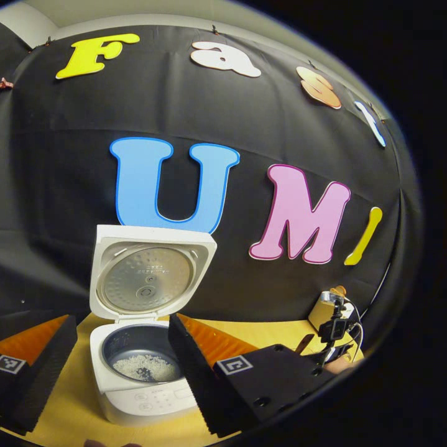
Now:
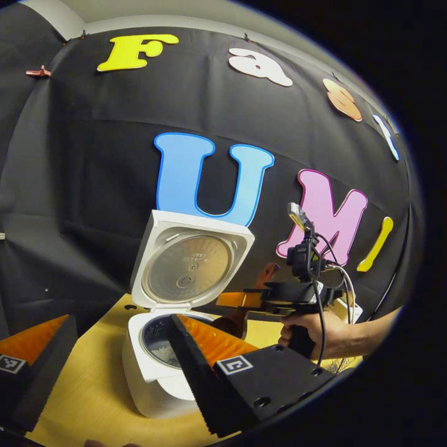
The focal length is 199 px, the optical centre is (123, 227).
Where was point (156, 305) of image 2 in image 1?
[120, 316]
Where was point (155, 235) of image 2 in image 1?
[100, 251]
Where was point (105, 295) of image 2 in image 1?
[82, 304]
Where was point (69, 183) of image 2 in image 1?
[32, 195]
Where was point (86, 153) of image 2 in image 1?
[46, 165]
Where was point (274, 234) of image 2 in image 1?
[244, 237]
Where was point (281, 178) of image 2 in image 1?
[248, 176]
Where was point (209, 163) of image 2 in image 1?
[168, 167]
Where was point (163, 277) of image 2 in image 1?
[120, 290]
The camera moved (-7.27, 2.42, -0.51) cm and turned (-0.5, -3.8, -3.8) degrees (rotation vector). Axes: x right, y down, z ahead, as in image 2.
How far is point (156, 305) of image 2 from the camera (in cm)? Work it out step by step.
Same point in image 1: (120, 316)
Lens distortion: too large to triangulate
Depth by eye ≈ 43.7 cm
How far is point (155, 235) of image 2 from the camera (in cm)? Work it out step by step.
Same point in image 1: (100, 251)
Lens distortion: small
Without the rotation = (100, 251) rotated by (0.5, 3.8, 3.8) degrees = (112, 248)
Shift in x = 112 - 155 = -43 px
Pixels from centre = 112 - 123 = -11 px
Depth = (focal length * move right - pixels from centre * move ahead) / shift = (199 * (-7.27) - (-11) * (-0.51)) / (-43) = (-1446.73 - 5.61) / (-43) = -1452.34 / (-43) = 33.8 cm
